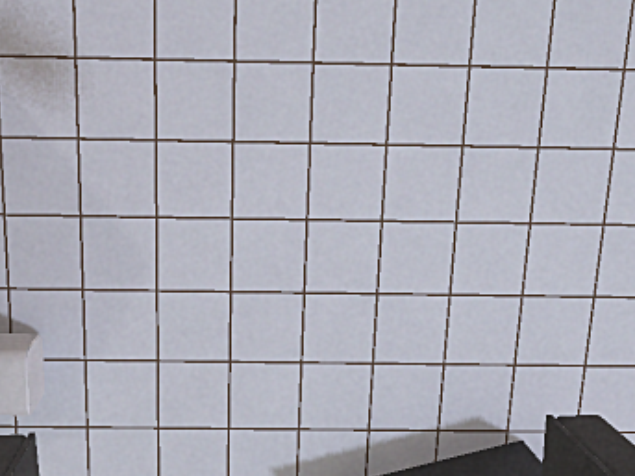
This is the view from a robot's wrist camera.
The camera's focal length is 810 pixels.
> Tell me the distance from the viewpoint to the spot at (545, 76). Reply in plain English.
I'd estimate 29.6 centimetres.
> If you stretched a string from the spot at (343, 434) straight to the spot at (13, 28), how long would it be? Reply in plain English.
Just about 18.9 centimetres.
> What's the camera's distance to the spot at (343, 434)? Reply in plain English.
It's about 31.0 centimetres away.
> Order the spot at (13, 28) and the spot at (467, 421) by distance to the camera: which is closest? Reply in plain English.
The spot at (13, 28).
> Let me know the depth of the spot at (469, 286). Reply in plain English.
Roughly 30.6 centimetres.
